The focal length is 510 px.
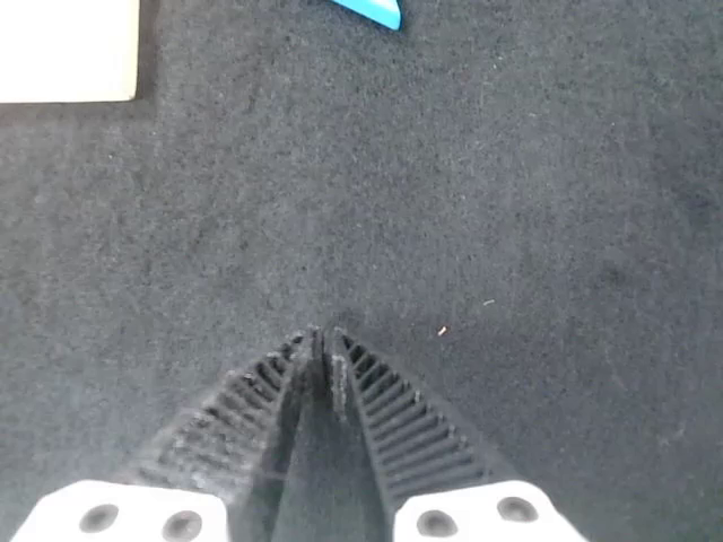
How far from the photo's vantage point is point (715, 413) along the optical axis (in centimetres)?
13.6

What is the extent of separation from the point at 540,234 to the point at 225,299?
0.088 m

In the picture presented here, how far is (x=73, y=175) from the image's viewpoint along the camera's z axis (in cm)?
14.4

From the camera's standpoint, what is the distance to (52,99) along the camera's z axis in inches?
5.63

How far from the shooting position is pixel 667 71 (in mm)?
142

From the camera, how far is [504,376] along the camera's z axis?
0.133 metres

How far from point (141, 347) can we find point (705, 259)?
154 mm

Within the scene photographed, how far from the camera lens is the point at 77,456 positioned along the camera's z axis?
13.4 cm

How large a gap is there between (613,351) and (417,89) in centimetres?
8.9

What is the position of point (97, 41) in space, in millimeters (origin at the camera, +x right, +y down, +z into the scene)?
(-72, -62, 143)

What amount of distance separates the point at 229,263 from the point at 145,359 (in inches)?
1.33

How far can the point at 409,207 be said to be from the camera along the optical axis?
5.59 inches

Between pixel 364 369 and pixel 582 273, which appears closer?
pixel 364 369

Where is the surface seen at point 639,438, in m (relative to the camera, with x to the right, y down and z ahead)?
(0.073, 0.045, 0.131)

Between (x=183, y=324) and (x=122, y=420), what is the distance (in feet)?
0.093

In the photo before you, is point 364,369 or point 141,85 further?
point 141,85

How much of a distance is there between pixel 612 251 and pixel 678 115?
0.042 m

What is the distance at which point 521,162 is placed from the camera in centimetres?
14.2

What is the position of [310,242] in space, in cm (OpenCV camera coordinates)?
(-1.2, -0.6, 14.2)

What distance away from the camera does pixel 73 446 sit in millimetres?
134

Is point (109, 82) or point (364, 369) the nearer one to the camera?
point (364, 369)
